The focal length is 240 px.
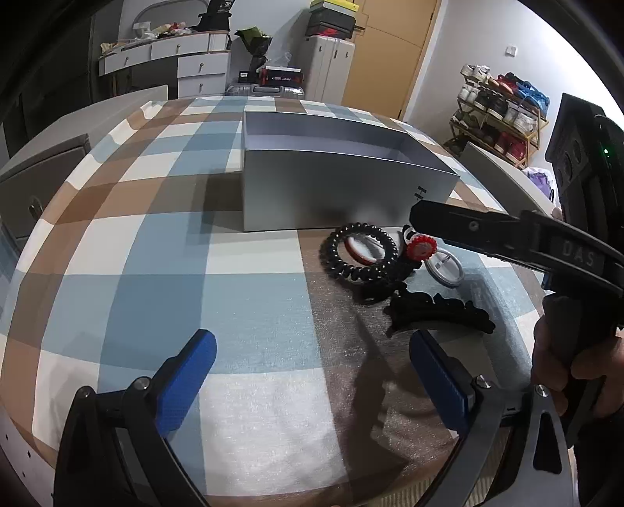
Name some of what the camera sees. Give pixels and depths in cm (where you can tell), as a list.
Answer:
- black bead bracelet [361, 252]
- shoe rack [503, 105]
- round white badge [445, 267]: 18.6 cm
- red-and-clear ornament [422, 247]
- grey open box [324, 195]: 16.2 cm

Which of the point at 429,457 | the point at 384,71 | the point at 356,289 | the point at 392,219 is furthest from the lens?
the point at 384,71

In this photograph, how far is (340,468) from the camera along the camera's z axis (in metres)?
0.08

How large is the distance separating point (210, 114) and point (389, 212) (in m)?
0.38

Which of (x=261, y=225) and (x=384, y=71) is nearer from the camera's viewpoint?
(x=261, y=225)

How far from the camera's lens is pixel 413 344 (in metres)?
0.10

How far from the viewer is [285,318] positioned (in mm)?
132

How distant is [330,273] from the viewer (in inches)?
6.23

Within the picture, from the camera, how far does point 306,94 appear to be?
4.349 feet

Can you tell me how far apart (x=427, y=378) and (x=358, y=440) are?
0.151ft

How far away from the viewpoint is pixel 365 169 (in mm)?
151

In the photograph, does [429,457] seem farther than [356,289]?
No

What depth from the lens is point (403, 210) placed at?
7.52 inches

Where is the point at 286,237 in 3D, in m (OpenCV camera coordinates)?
(-0.019, -0.021, 0.172)

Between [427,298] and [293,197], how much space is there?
11.2 cm

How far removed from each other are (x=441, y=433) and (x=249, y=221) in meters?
0.18

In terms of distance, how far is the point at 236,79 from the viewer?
3.770 ft

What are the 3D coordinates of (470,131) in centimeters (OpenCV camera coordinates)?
(108.1, -92.7, 119.1)
